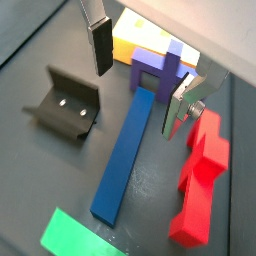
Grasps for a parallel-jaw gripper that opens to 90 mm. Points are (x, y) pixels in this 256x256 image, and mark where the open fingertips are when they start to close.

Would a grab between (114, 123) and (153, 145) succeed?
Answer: Yes

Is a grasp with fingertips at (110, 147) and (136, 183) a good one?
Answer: Yes

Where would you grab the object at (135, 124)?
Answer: [[112, 143], [142, 159]]

